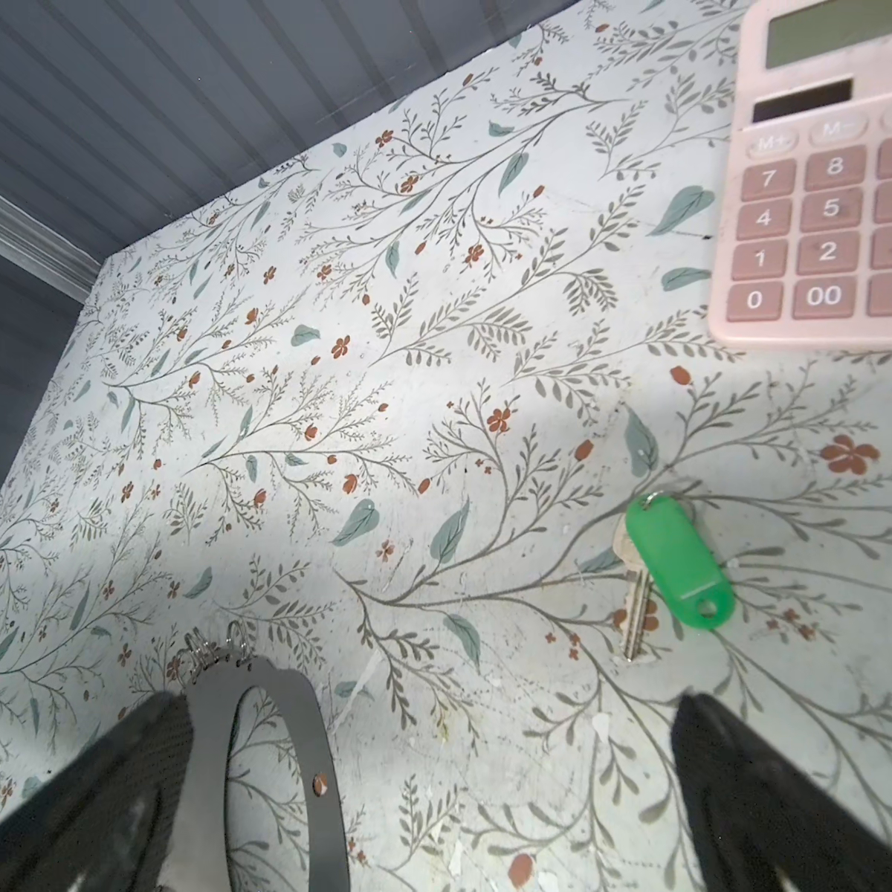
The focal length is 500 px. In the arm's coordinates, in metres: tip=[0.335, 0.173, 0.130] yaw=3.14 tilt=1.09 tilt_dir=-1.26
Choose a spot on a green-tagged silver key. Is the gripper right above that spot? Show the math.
Green-tagged silver key: pixel (679, 563)
Spot straight below the gripper: (593, 733)
Gap right in the picture ≈ 0.043 m
Gap up in the picture ≈ 0.049 m
Picture right, in the arm's axes = (cos(yaw), sin(yaw)) = (cos(3.14), sin(3.14)) = (-1.000, 0.002)
Picture up, in the arm's axes = (-sin(yaw), cos(yaw)) = (-0.002, -1.000)
Move = gap right × picture right + gap up × picture up = 0.043 × (-1.000, 0.002) + 0.049 × (-0.002, -1.000) = (-0.043, -0.049) m
Goal = tip + move = (0.335, 0.173) + (-0.043, -0.049) = (0.292, 0.124) m
Distance to move = √((-0.043)² + (-0.049)²) = 0.065 m
Lined up (within 0.02 m)? 0.065 ≥ 0.02, so no
